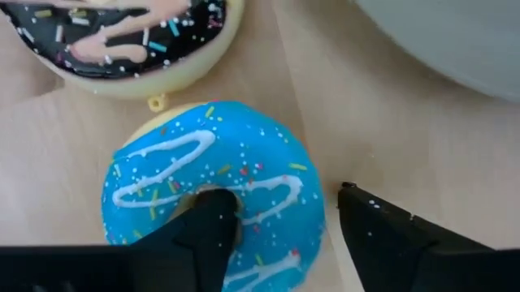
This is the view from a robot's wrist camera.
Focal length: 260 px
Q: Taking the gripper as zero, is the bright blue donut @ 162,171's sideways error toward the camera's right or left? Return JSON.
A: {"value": "left"}
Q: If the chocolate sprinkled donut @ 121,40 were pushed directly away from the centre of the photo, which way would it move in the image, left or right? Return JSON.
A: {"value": "left"}
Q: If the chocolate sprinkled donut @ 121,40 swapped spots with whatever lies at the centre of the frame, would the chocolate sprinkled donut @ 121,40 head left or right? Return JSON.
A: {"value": "right"}
